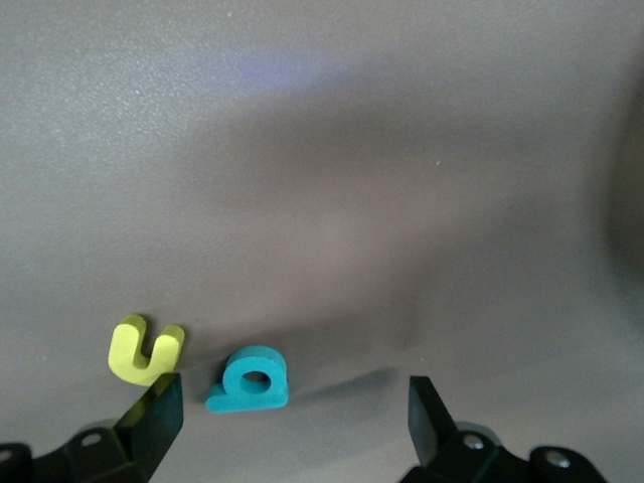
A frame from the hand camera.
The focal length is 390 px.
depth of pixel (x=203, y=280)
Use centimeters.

14.2 centimeters

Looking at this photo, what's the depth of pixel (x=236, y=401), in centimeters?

15.0 centimeters

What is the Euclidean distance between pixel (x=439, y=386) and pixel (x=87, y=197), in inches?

6.0 inches

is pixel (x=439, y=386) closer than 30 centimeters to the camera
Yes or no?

yes

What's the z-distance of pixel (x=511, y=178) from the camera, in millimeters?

136 millimeters

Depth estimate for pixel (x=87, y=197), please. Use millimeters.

131 millimeters

